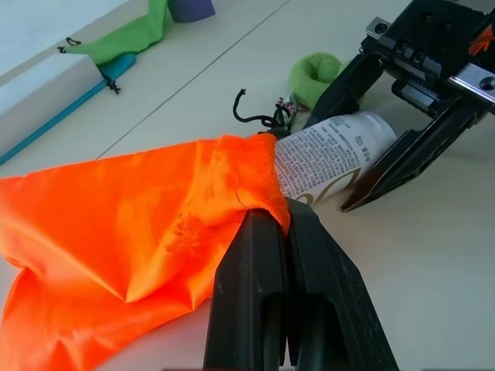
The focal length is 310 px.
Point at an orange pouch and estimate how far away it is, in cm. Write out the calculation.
Position in the image: (132, 232)
Opposite edges: (119, 156), (152, 330)
Apparent span = √((152 − 119)² + (330 − 156)²) = 177 px
True span ≈ 9.3 cm
Depth = focal length × true span ÷ apparent span = 310 × 9.3 ÷ 177 = 16.3 cm
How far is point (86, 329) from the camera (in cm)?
14.9
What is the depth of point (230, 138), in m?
0.13
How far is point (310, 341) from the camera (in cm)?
6.4
